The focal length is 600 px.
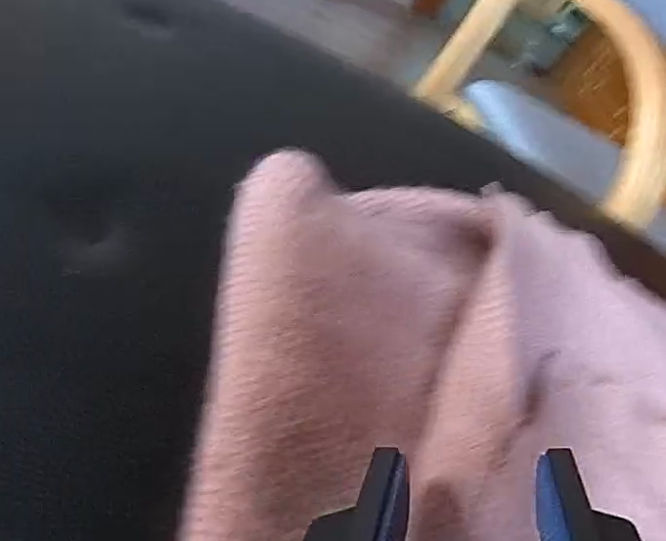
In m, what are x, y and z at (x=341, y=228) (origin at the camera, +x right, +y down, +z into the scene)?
(0.003, -0.013, 0.188)

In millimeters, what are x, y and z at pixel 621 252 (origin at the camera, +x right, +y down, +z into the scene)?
(178, -12, 344)

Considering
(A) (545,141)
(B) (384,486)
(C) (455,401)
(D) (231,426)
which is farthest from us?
(A) (545,141)

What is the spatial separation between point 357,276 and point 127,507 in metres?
0.094

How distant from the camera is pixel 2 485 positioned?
0.108 m

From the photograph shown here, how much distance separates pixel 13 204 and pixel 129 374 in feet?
0.206

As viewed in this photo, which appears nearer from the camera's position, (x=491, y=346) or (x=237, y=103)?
(x=491, y=346)

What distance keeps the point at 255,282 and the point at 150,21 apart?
0.167 m

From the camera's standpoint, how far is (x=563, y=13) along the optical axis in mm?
2812

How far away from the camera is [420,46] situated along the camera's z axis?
2129 mm

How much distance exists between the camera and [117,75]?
0.220 m

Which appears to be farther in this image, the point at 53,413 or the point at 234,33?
the point at 234,33

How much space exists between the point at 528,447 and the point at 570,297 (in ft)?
0.248

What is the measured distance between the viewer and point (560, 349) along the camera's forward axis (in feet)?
0.659

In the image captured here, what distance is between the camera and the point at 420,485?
14.6 cm

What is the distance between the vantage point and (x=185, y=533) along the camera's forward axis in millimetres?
121

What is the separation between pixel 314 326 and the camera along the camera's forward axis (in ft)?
0.528

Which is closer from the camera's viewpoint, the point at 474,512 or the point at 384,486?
the point at 384,486

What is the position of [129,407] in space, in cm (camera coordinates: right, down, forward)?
(-5.0, 3.1, 13.6)

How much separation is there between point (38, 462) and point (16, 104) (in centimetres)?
12.5

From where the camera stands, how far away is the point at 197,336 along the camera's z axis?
0.161 meters

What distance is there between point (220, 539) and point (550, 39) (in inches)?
127.25

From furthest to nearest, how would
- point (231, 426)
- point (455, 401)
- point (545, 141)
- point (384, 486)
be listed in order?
point (545, 141), point (455, 401), point (231, 426), point (384, 486)
